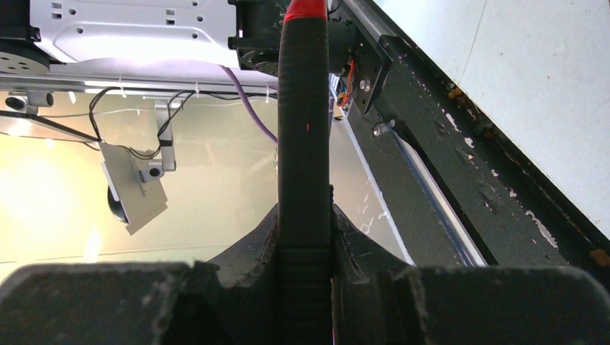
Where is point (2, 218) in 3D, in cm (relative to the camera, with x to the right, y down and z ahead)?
(-98.9, 14.7, 99.4)

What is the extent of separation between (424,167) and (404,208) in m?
0.05

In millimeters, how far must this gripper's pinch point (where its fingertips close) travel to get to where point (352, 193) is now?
265

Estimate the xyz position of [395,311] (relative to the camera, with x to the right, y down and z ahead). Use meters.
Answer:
(0.012, 0.019, 0.041)

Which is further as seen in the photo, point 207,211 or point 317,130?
point 207,211

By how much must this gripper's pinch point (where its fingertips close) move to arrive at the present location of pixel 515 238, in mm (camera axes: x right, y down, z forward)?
(126, 22, 35)

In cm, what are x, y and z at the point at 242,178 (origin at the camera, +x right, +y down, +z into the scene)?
(-21.6, 1.9, 102.1)

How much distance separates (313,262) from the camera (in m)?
0.10

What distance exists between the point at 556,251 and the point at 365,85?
0.809 feet

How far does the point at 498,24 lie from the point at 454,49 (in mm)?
39

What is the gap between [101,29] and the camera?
0.30m

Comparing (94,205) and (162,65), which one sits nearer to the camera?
(162,65)

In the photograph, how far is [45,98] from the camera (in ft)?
2.15

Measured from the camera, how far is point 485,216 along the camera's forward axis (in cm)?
20.6

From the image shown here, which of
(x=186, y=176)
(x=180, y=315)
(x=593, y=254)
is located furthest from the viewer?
(x=186, y=176)

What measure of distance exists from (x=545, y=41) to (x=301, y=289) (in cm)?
18.6

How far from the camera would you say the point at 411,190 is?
28.1 cm

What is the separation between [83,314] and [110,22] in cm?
36.1

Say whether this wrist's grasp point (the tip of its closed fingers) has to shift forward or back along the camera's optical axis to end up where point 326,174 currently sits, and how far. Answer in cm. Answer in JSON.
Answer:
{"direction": "back", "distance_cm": 4.9}

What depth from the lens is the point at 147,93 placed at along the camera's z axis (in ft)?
2.26

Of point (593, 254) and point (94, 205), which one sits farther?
point (94, 205)

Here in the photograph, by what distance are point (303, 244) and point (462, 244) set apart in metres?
0.17

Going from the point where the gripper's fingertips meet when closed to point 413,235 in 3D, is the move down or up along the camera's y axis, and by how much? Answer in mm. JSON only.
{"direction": "down", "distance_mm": 39}

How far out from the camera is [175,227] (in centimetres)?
113.3

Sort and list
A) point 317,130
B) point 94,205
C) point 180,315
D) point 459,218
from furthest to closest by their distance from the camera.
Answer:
point 94,205, point 459,218, point 317,130, point 180,315

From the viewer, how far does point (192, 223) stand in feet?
3.68

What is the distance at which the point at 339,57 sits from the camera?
0.38 m
